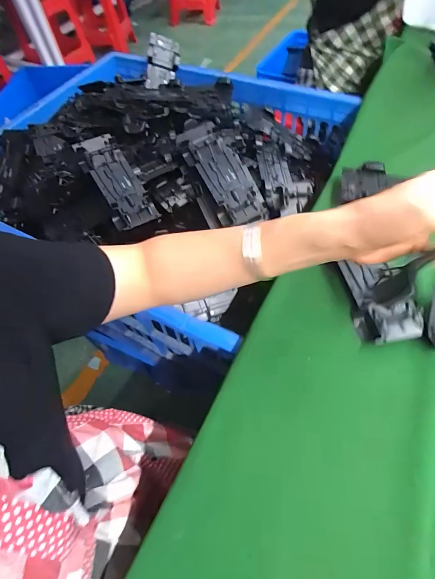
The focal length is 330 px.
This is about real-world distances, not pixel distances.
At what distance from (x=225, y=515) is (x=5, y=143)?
0.834m

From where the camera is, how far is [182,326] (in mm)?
438

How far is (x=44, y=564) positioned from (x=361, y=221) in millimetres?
325

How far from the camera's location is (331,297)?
405 mm

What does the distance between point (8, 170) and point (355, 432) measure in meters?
0.823

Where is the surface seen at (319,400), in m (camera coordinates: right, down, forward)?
(0.114, 0.125, 0.365)

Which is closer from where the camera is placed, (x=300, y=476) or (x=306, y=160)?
(x=300, y=476)

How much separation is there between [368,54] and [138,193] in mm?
814

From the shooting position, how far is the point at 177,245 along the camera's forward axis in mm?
343

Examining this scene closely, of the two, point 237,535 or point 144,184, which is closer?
point 237,535

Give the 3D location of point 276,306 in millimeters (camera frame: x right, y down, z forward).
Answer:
(73, 21, 400)

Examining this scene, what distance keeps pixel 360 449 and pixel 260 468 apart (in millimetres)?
109

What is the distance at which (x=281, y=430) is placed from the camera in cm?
37.0

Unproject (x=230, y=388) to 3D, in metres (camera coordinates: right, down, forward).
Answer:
(0.015, 0.117, 0.385)

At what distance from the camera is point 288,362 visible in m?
0.376

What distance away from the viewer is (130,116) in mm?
732

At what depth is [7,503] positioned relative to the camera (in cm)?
20.6

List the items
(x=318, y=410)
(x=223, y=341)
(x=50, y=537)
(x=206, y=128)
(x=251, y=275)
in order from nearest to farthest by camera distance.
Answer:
(x=50, y=537)
(x=251, y=275)
(x=318, y=410)
(x=223, y=341)
(x=206, y=128)

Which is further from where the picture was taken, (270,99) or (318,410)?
(270,99)

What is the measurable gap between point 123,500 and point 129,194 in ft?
1.504

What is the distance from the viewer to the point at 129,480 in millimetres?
398

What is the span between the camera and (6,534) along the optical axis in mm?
201

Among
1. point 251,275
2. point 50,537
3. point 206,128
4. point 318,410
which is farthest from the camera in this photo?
point 206,128
